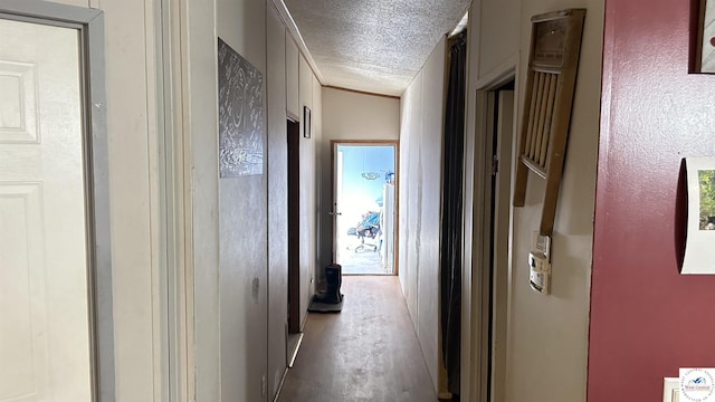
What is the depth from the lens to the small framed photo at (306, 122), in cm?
484.4
